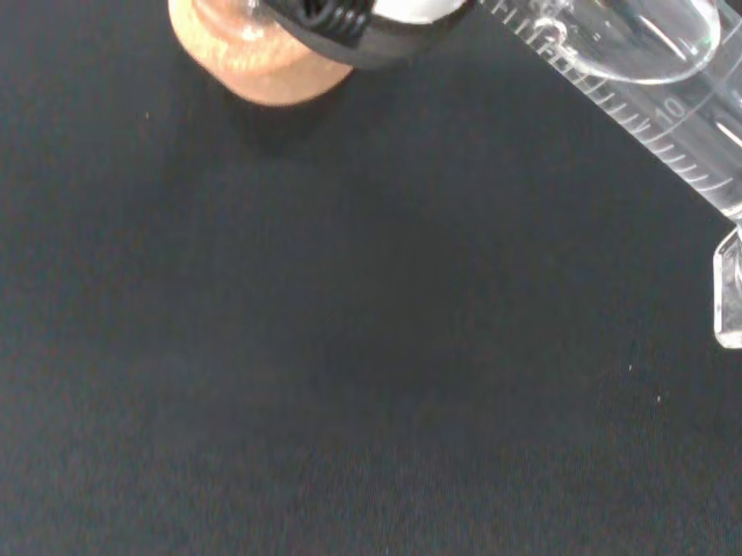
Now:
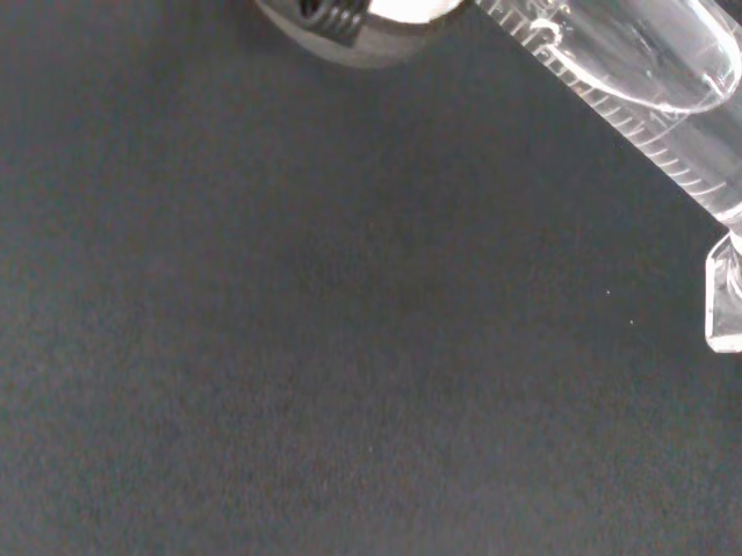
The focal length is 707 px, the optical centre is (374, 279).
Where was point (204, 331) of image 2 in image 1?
[215, 428]
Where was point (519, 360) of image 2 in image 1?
[540, 445]
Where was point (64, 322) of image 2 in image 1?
[78, 425]
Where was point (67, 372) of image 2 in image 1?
[79, 477]
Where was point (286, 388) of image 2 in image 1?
[297, 486]
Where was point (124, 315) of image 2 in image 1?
[136, 415]
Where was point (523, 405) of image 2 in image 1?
[548, 496]
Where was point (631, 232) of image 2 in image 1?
[646, 303]
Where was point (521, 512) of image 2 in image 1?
out of view
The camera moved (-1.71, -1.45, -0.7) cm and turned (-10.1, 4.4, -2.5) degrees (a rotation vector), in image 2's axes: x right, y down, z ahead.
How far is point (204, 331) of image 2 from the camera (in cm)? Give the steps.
In image 1: (215, 428)
Lens distortion: small
Without the rotation = (215, 428) rotated by (10.1, -4.4, 2.5) degrees = (157, 295)
Shift in x = 157 - 204 = -47 px
Pixels from centre = 157 - 374 = -217 px
Depth = (focal length · move right - pixels from centre · move ahead) / shift = (707 · (-1.71) - (-217) · (-0.7)) / (-47) = (-1208.97 - 151.9) / (-47) = -1360.87 / (-47) = 29.0 cm
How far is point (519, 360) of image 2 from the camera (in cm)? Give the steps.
In image 1: (540, 445)
Lens distortion: small
Without the rotation = (540, 445) rotated by (10.1, -4.4, 2.5) degrees = (476, 322)
Shift in x = 476 - 519 = -43 px
Pixels from centre = 476 - 374 = 102 px
Depth = (focal length · move right - pixels from centre · move ahead) / shift = (707 · (-1.71) - 102 · (-0.7)) / (-43) = (-1208.97 - (-71.4)) / (-43) = -1137.57 / (-43) = 26.5 cm
